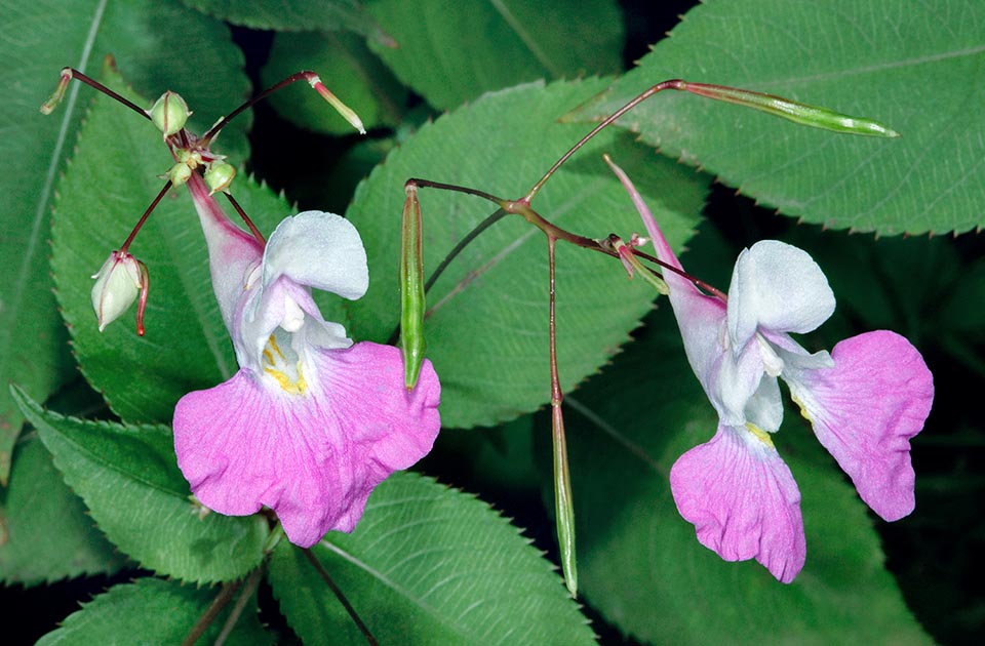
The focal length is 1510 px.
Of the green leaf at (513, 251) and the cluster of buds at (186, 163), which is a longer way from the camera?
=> the green leaf
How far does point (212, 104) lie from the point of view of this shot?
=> 18 centimetres
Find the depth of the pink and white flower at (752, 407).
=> 15 centimetres
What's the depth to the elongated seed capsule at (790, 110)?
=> 14 centimetres
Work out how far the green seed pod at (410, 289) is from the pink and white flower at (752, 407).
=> 4 centimetres
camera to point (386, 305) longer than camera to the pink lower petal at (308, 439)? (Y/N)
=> Y
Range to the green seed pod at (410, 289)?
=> 14 centimetres
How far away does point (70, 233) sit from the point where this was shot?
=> 16 centimetres
